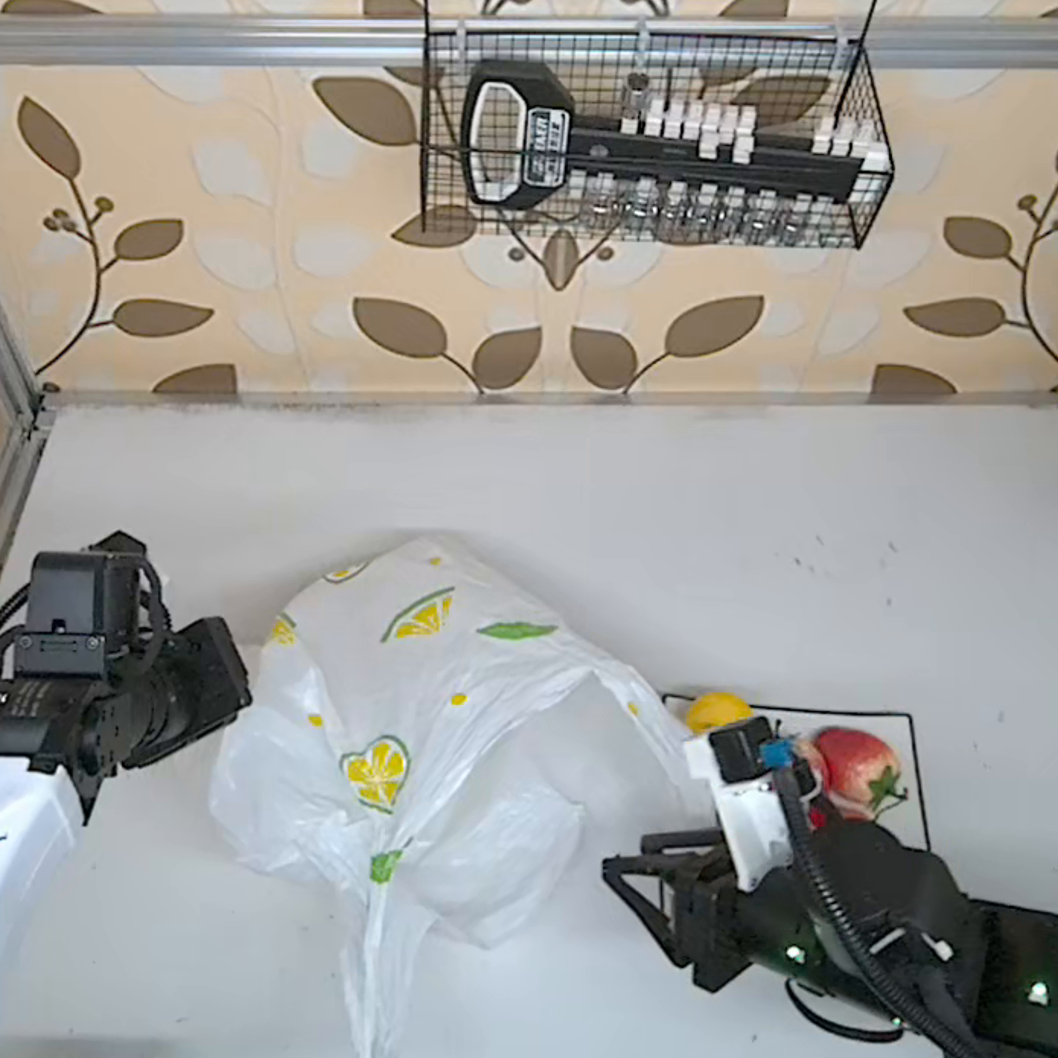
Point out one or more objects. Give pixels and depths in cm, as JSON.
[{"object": "black socket tool set", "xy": [524, 146], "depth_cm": 86.4}]
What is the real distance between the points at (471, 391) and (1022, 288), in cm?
58.7
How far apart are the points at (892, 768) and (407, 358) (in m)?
0.643
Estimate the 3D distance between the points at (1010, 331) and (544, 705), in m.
0.741
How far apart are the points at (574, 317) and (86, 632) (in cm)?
71.4
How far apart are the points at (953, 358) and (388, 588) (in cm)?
68.5
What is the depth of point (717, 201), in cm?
89.8
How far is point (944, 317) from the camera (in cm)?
118.0
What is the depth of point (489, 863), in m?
0.896
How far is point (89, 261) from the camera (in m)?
1.132
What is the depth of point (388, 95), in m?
0.991
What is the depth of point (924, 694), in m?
1.014
